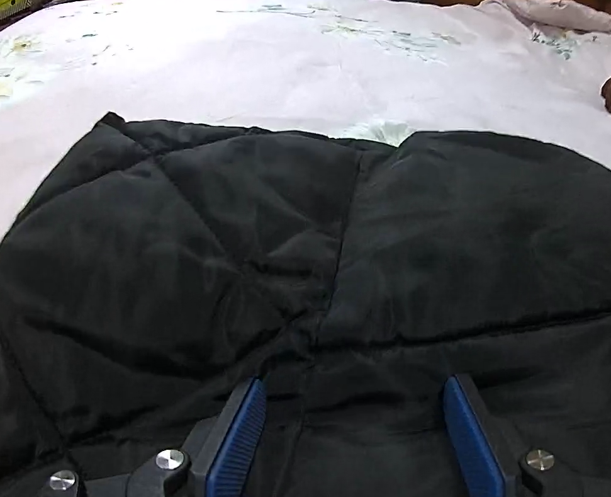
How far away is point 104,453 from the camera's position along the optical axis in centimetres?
9.7

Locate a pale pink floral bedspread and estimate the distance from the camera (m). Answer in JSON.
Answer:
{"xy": [245, 58], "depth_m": 0.454}

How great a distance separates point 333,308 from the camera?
127 mm

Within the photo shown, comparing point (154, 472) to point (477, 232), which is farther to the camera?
point (477, 232)

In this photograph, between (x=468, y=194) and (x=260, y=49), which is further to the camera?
(x=260, y=49)

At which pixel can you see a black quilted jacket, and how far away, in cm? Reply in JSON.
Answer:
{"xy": [294, 253], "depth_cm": 13.8}

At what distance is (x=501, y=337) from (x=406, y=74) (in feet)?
1.540

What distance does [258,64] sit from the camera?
445mm

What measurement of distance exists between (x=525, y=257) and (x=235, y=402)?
113mm

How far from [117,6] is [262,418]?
1.007 m

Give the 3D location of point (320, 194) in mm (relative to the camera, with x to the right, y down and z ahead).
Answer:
(6, -22, 156)

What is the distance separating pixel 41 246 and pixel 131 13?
78.8cm

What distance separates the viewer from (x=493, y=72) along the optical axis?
22.29 inches

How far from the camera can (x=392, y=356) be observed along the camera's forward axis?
117mm

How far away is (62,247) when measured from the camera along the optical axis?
0.119 m

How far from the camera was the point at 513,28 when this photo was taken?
0.951 metres

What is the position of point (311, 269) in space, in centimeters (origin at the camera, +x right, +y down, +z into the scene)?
(0.2, 0.7, 13.6)

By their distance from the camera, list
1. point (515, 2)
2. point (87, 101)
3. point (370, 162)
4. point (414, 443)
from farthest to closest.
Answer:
1. point (515, 2)
2. point (87, 101)
3. point (370, 162)
4. point (414, 443)

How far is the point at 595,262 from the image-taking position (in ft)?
0.399
